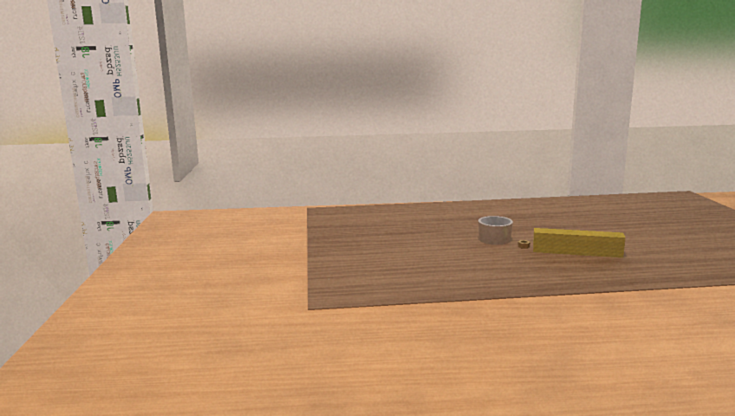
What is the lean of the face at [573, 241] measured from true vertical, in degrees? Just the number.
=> 0
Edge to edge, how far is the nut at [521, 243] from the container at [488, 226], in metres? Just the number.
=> 0.014
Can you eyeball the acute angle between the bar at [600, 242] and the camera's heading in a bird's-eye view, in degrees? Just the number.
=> 76
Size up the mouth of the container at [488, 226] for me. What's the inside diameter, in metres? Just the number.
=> 0.037
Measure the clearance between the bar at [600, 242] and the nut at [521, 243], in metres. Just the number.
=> 0.003
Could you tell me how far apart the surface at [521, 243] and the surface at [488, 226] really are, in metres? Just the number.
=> 0.044
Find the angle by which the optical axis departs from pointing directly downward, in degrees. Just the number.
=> 74
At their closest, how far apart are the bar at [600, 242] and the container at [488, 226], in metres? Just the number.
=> 0.029
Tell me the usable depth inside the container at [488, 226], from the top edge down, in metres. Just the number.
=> 0.023
